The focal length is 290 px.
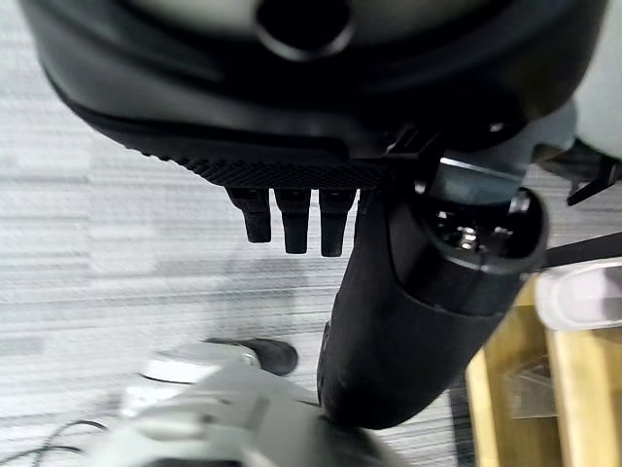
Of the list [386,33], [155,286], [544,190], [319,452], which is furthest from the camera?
[544,190]

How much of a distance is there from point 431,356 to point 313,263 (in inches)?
21.87

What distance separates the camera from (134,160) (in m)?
0.568

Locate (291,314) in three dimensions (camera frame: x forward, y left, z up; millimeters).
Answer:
(596, 68, -140)

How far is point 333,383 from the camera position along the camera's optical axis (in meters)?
0.082

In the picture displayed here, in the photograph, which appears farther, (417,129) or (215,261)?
(215,261)

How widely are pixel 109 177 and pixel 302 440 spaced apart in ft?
2.087

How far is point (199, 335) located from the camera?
0.566 meters

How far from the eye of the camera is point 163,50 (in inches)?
1.65

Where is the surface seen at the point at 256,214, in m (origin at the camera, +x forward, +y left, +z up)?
(0.145, 0.034, 0.015)

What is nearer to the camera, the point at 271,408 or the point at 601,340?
the point at 271,408

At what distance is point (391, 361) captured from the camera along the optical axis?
0.066 metres

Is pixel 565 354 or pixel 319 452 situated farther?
pixel 565 354

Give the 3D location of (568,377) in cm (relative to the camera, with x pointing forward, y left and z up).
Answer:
(37.1, -30.6, -16.5)

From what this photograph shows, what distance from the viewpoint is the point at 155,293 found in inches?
21.81

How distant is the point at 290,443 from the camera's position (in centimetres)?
9.8

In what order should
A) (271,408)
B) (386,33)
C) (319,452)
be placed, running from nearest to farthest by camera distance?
(386,33)
(319,452)
(271,408)

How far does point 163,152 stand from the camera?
6.3cm

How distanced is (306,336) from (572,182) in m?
0.812

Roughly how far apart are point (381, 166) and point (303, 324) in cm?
56.6

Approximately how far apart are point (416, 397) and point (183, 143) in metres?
0.076

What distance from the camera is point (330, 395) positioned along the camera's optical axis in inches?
3.38
